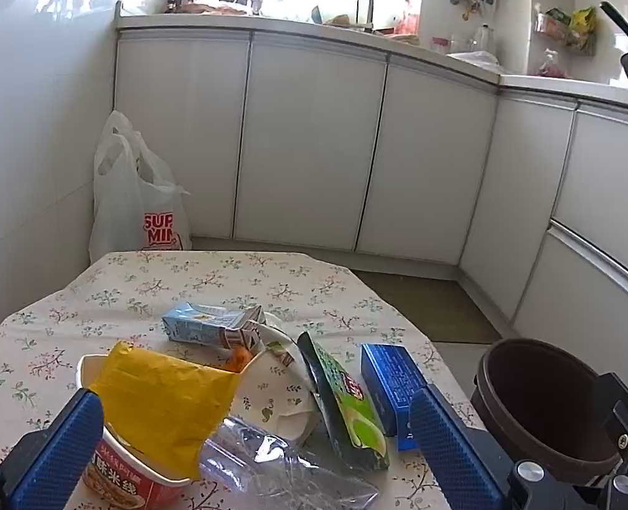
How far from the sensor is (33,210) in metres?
0.63

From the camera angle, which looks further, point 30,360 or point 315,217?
point 315,217

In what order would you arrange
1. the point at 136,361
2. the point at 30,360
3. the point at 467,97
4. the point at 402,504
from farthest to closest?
the point at 467,97 → the point at 30,360 → the point at 402,504 → the point at 136,361

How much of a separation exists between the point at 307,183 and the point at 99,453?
1.04 m

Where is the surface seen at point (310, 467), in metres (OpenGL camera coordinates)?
(0.002, -0.159, -0.259)

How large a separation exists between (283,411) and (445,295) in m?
1.07

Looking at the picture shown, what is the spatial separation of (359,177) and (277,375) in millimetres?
931

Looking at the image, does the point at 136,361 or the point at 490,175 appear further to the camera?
the point at 490,175

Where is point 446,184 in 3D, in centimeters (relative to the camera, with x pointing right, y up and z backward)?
(44.8, 23.9, -122.2)

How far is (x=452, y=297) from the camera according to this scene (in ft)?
4.23

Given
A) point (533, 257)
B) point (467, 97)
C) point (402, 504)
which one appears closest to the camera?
point (402, 504)

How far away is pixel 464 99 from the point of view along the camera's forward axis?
1111 millimetres

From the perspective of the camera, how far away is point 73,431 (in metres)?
0.08

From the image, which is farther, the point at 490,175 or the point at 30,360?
the point at 490,175

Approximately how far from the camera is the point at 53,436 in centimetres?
6.9

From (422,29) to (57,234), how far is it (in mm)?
1647

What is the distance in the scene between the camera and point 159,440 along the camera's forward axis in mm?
213

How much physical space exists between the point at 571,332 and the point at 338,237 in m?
0.77

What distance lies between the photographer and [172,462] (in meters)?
0.20

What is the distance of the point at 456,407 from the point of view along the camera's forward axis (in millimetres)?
412

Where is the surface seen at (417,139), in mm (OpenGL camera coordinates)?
(333, 364, -1152)

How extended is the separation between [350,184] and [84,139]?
78.4cm

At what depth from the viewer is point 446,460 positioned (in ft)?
0.28
